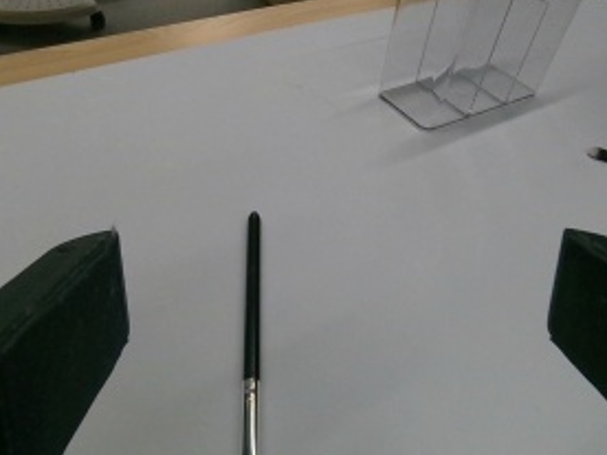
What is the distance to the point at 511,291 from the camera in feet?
0.819

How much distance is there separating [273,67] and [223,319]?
24.8 centimetres

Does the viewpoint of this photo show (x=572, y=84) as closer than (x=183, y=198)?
No

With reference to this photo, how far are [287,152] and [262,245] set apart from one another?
0.084m

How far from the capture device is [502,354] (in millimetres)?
223

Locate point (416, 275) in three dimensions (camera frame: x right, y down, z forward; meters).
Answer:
(0.059, 0.025, 0.251)

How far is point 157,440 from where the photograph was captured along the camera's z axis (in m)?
0.182

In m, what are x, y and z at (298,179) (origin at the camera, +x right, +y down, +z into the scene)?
(-0.004, -0.030, 0.298)

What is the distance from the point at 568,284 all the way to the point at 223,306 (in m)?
0.166

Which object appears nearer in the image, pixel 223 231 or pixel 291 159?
pixel 223 231

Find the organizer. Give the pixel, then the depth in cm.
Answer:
(476, 51), 31.3 cm

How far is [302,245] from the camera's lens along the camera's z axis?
260mm

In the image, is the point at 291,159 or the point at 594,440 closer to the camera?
the point at 594,440

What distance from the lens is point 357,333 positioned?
0.224 metres

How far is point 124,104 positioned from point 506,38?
270 millimetres

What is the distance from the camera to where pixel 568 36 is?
1.599 feet

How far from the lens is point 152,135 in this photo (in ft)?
1.040

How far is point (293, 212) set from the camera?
0.908 feet
